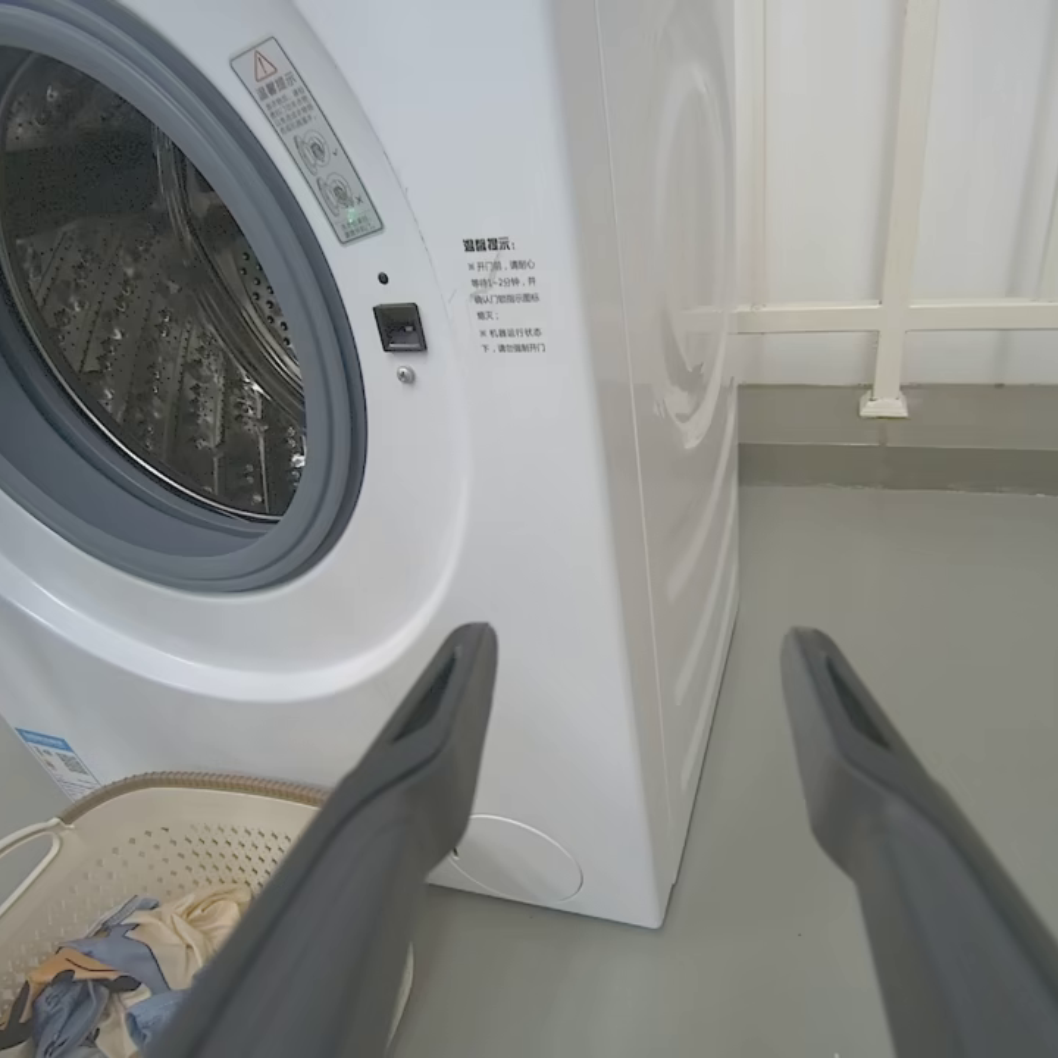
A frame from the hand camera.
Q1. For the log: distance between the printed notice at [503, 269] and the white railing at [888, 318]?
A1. 90.3 centimeters

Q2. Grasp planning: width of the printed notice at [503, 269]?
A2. 3.2 centimeters

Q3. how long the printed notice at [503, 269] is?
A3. 4.5 centimeters

